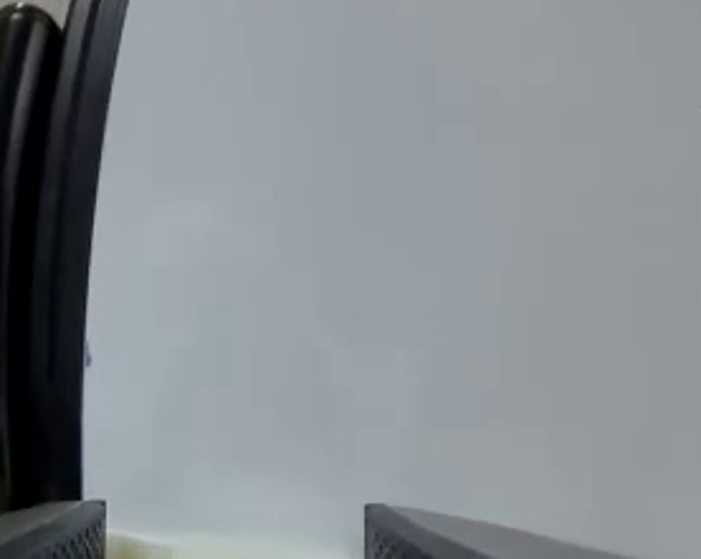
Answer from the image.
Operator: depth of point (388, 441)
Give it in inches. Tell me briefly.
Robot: The range from the camera to point (388, 441) is 4 inches.
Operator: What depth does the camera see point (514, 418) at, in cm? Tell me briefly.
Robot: Seen from the camera, point (514, 418) lies at a depth of 12 centimetres.
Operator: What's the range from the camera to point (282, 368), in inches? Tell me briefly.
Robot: The camera sees point (282, 368) at a depth of 4 inches.
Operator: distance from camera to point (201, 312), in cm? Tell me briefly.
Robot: Along the camera's viewing axis, point (201, 312) is 10 centimetres out.
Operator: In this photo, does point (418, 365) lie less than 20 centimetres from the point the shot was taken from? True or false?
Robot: True
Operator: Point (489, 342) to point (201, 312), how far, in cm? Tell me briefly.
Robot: Measured point to point, point (489, 342) and point (201, 312) are 9 centimetres apart.
